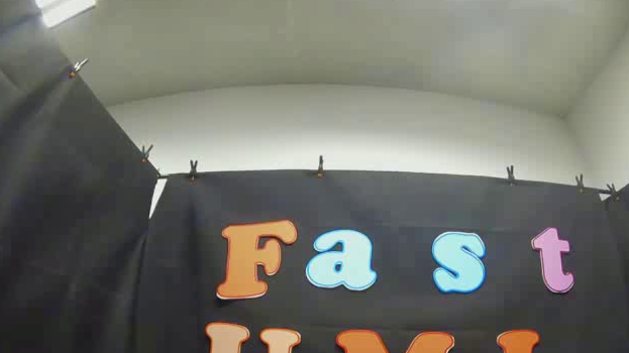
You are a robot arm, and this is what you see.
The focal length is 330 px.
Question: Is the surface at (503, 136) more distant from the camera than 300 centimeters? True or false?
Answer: false

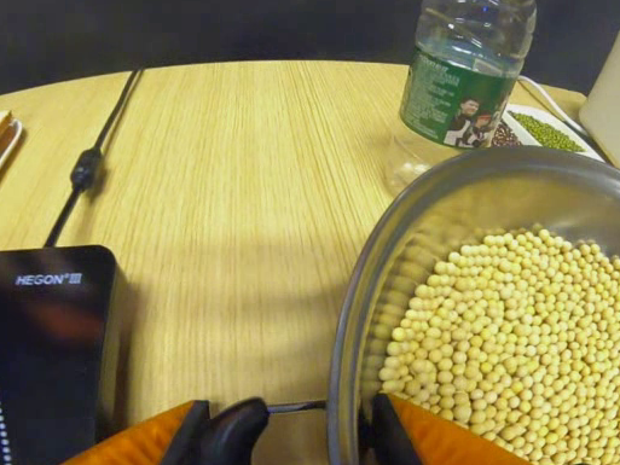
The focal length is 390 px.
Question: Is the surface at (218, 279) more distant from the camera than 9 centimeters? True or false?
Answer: true

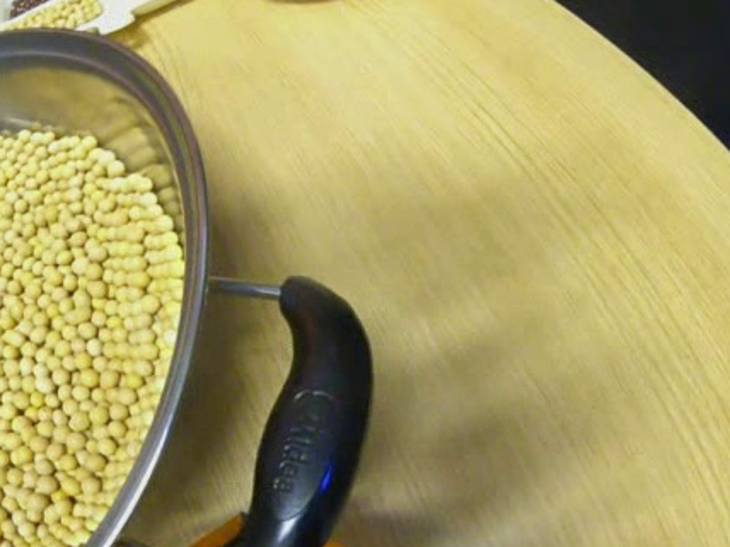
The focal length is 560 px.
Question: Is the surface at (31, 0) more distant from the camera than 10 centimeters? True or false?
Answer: true

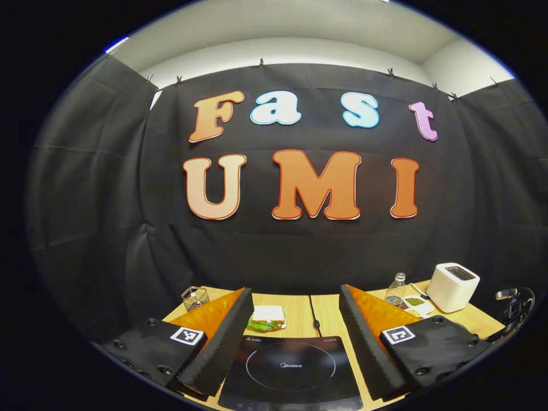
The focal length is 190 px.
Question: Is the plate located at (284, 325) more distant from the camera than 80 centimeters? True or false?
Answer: false

